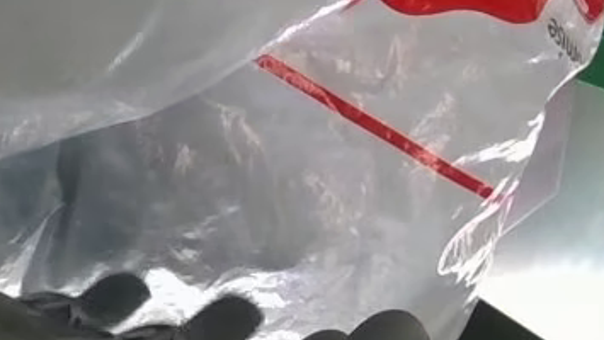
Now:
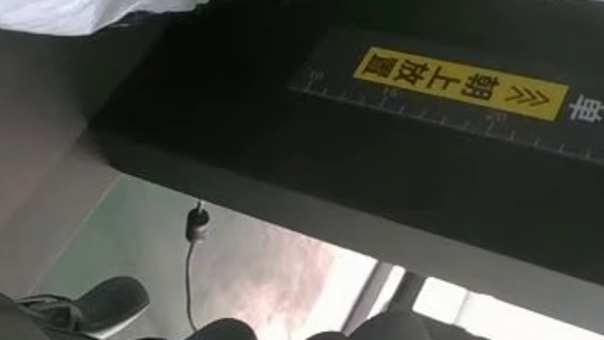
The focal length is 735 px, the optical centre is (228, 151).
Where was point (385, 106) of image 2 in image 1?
out of view
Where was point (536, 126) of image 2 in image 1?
out of view
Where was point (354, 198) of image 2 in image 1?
out of view
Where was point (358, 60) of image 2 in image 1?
out of view
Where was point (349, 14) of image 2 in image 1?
out of view
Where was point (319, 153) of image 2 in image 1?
out of view
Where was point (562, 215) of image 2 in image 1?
out of view
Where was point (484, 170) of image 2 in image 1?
out of view
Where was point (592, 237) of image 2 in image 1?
out of view
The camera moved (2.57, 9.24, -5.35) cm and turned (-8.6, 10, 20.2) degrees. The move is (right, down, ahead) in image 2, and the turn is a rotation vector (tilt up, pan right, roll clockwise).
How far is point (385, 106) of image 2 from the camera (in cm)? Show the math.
Same point in image 1: out of view, so can't triangulate
Depth by eye ≈ 33.6 cm
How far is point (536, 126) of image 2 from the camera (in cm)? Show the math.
Same point in image 1: out of view, so can't triangulate
Depth by eye ≈ 30.5 cm
